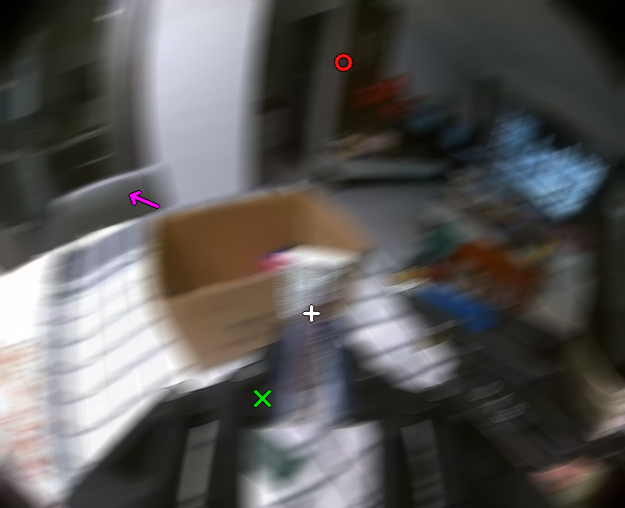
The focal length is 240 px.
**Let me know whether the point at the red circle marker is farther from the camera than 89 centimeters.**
Yes

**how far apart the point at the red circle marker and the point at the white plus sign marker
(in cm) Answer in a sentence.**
The 3D distance between the point at the red circle marker and the point at the white plus sign marker comes to 262.2 centimeters.

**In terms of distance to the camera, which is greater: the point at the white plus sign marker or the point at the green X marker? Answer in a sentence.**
Looking at the point at the white plus sign marker and the point at the green X marker, the one further back is the point at the white plus sign marker.

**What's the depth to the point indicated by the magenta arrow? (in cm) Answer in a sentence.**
In this image, the depth of the point indicated by the magenta arrow is roughly 50.9 centimeters.

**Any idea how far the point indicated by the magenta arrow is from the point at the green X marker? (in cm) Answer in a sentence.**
The real-world distance between the point indicated by the magenta arrow and the point at the green X marker is approximately 69.3 centimeters.

